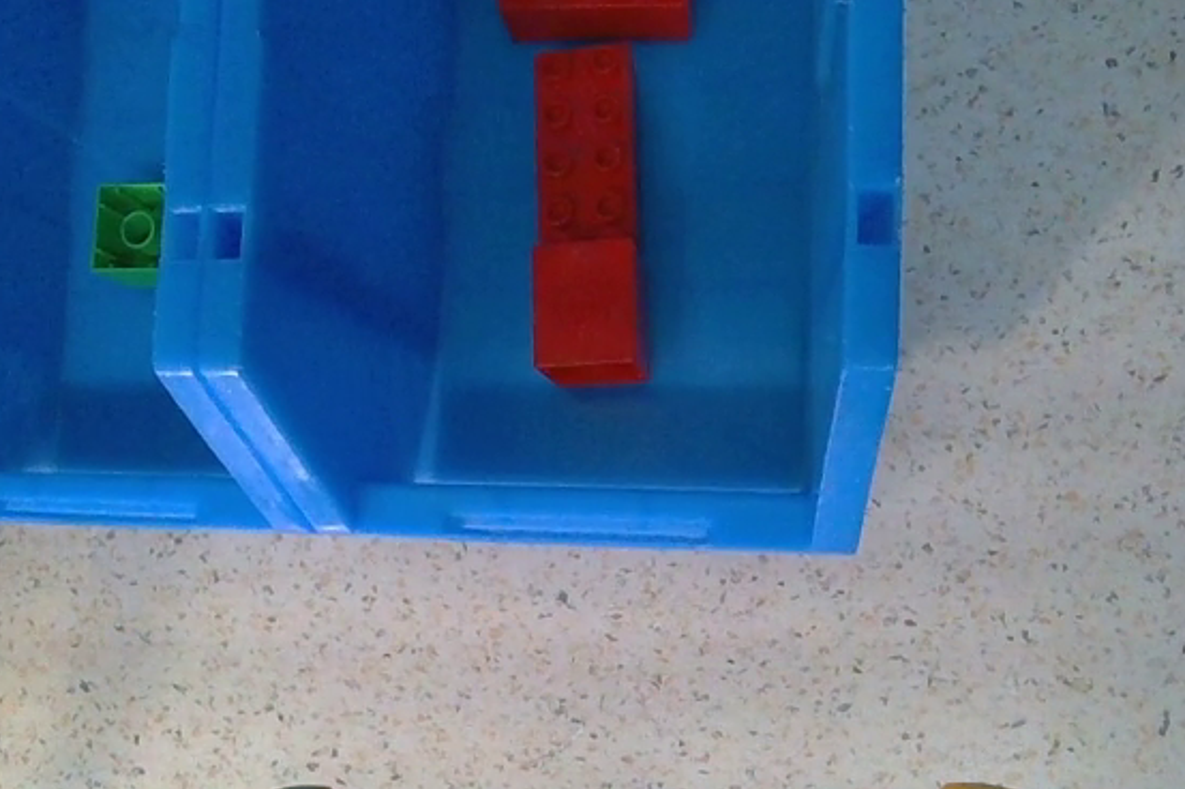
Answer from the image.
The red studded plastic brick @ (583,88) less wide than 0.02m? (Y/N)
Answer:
N.
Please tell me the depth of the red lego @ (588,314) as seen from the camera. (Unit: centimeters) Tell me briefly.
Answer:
Seen from the camera, the red lego @ (588,314) lies at a depth of 25cm.
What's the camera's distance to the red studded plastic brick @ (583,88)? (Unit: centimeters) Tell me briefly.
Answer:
The depth of the red studded plastic brick @ (583,88) is 27cm.
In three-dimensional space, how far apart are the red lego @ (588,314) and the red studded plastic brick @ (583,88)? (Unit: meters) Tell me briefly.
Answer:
distance from the red lego @ (588,314) to the red studded plastic brick @ (583,88) is roughly 0.08m
